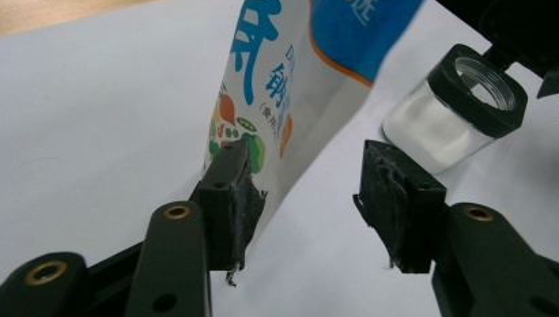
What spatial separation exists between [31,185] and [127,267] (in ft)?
0.47

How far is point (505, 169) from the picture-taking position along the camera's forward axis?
320 mm

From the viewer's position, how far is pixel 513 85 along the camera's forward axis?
24.5 cm

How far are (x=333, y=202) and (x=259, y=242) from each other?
0.225ft

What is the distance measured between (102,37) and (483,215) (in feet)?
0.92

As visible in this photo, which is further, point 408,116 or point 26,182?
point 408,116

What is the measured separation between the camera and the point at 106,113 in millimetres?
204

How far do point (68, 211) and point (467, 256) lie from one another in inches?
7.48

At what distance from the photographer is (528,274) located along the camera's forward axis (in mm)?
53

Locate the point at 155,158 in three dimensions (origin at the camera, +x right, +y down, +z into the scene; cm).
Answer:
(-8.4, 0.0, 19.9)

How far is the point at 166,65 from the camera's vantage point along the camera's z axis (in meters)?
0.24

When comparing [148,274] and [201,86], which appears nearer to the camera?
[148,274]

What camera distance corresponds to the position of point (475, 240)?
0.205ft

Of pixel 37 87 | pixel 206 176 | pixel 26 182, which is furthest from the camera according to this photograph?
pixel 37 87

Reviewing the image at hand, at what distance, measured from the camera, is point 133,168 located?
0.624ft

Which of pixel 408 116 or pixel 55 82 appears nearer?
pixel 55 82

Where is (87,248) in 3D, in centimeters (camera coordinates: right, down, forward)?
(-10.5, 4.9, 15.9)

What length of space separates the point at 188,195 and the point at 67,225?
0.220 feet

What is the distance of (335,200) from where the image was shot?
0.747 feet

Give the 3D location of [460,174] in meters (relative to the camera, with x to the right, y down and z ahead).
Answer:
(0.179, 0.016, 0.291)

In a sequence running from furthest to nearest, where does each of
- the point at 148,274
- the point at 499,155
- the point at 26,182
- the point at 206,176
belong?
the point at 499,155 > the point at 26,182 > the point at 206,176 > the point at 148,274

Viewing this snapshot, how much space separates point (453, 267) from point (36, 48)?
28.4 cm

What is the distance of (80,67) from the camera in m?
0.22
